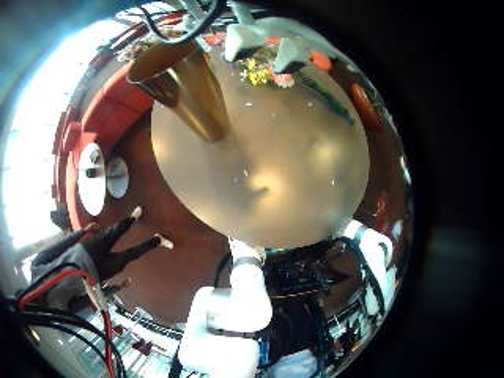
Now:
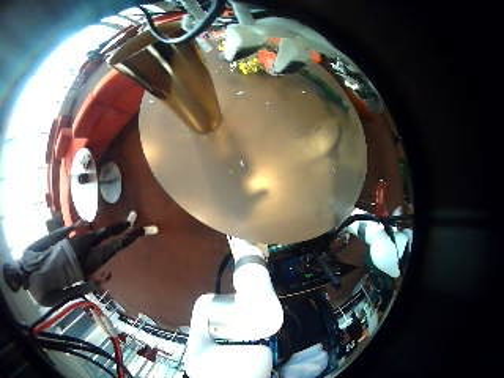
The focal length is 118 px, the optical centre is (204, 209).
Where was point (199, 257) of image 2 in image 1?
[200, 256]
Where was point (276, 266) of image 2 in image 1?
[271, 269]
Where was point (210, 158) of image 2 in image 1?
[216, 165]
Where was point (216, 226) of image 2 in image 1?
[218, 226]
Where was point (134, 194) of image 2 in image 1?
[140, 191]
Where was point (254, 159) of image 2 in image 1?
[258, 168]
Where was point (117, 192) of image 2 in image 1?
[123, 188]
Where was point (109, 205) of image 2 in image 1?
[115, 200]
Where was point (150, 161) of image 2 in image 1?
[159, 163]
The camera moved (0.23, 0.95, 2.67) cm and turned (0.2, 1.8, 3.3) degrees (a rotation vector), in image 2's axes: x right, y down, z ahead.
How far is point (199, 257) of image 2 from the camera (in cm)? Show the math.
In image 1: (200, 256)
Lens distortion: small
Without the rotation = (200, 256) rotated by (-0.2, -1.8, -3.3) degrees = (199, 257)
Disparity in x = 199 − 199 = 0 px, too small to triangulate
Depth by eye ≈ 131.4 cm
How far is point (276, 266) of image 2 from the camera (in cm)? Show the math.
In image 1: (271, 269)
Lens distortion: too large to triangulate
Depth by eye ≈ 41.8 cm
